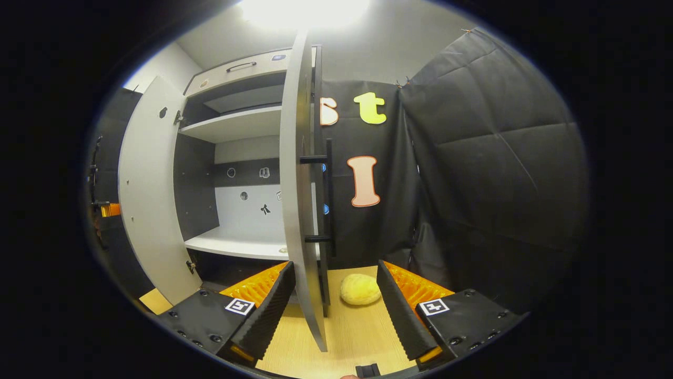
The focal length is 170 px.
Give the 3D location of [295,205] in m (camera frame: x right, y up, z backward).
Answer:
(-0.038, -0.012, -0.148)

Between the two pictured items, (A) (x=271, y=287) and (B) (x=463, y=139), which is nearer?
(A) (x=271, y=287)

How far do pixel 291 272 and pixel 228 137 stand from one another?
2.091 feet

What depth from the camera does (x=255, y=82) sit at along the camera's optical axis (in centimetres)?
40.0

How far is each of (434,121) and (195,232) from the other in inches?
44.16

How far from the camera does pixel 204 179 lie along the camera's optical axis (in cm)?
52.1

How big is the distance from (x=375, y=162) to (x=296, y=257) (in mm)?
816

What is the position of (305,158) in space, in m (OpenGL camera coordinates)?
(-0.033, 0.040, -0.166)

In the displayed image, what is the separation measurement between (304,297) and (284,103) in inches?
9.38

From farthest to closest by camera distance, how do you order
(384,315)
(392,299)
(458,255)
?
(458,255), (384,315), (392,299)

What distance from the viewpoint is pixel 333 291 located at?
0.627 meters

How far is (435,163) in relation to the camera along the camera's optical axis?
2.284ft

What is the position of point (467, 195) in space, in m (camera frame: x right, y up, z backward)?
(0.503, -0.008, -0.514)

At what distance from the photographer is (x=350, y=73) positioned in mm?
879

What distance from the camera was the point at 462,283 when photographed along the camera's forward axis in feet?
1.666

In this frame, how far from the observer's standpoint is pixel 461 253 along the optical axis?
55.7cm

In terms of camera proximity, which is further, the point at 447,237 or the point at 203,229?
the point at 447,237

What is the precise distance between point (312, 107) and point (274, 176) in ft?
1.158

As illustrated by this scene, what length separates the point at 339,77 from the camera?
87.5 centimetres

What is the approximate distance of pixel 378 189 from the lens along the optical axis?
0.893 meters

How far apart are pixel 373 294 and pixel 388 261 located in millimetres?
443

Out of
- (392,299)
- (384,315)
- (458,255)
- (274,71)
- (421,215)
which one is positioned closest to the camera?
(392,299)
